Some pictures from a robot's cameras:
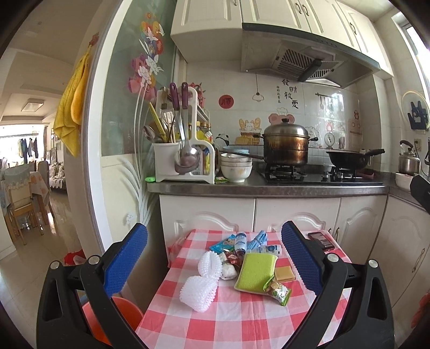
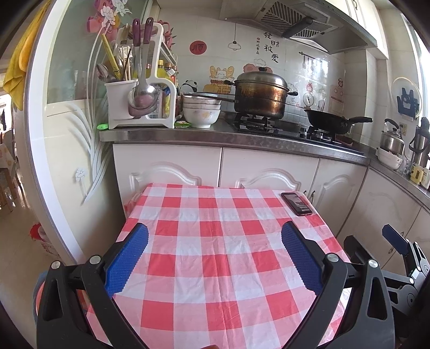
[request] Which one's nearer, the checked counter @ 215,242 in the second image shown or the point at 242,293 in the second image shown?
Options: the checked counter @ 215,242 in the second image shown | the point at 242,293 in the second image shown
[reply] the point at 242,293 in the second image shown
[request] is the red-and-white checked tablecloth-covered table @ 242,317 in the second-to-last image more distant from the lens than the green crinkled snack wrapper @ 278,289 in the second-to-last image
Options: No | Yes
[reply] No
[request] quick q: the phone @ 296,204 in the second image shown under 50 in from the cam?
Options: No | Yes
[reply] Yes
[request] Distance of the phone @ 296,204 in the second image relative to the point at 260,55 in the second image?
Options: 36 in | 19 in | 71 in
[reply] 36 in
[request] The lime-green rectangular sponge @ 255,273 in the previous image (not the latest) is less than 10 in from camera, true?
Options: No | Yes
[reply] No
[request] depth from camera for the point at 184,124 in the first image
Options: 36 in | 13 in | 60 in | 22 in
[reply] 22 in
